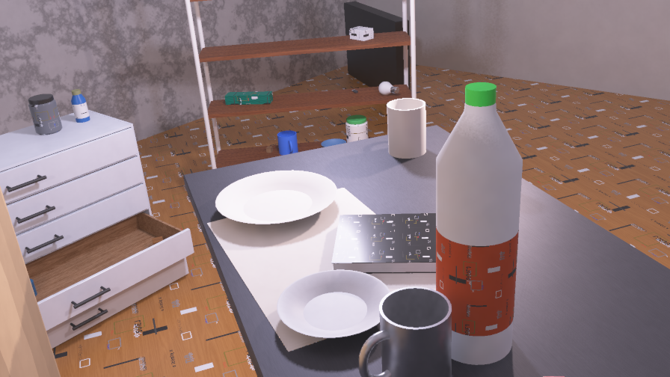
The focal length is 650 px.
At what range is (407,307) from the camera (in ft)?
2.379

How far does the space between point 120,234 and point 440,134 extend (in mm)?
1420

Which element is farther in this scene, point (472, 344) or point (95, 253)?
point (95, 253)

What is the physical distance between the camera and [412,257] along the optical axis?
2.995 feet

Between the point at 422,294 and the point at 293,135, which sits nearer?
the point at 422,294

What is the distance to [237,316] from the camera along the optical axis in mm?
855

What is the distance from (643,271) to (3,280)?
973mm

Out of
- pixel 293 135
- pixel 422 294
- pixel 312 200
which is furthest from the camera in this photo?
pixel 293 135

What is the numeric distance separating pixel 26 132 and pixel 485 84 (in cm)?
197.5

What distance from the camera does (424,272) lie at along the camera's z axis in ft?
2.979

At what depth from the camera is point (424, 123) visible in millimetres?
1274

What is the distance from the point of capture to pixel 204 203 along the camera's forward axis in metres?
1.164

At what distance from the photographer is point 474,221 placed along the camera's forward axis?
656 millimetres

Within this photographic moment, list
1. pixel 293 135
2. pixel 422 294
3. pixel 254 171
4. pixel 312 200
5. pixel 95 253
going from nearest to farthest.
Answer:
pixel 422 294
pixel 312 200
pixel 254 171
pixel 95 253
pixel 293 135

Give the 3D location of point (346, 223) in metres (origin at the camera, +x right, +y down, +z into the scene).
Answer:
(0.018, 0.055, 1.018)

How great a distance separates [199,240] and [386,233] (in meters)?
1.680

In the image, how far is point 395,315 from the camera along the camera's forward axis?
72.3 centimetres

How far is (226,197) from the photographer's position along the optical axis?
113.7 centimetres

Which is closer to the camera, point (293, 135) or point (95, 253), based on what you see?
point (95, 253)

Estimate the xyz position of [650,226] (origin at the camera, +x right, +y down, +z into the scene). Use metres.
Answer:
(1.168, 0.140, 2.403)

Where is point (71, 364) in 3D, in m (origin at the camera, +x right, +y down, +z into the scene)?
(-0.776, 0.519, 1.910)

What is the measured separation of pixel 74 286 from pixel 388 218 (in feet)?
4.115

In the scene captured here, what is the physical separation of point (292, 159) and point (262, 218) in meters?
0.264
